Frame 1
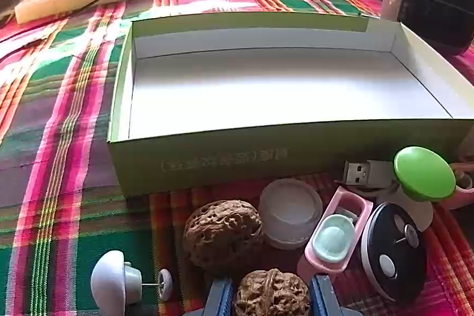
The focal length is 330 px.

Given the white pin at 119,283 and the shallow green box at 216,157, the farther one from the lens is the shallow green box.
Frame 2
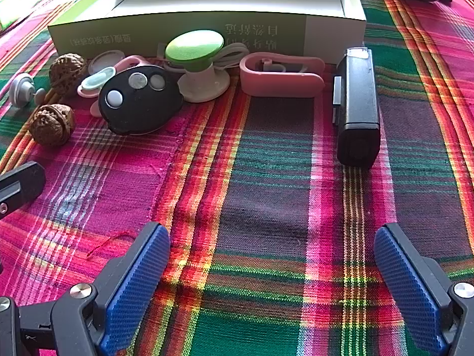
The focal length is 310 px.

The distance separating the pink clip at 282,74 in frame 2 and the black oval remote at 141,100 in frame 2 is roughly 7.7 cm.
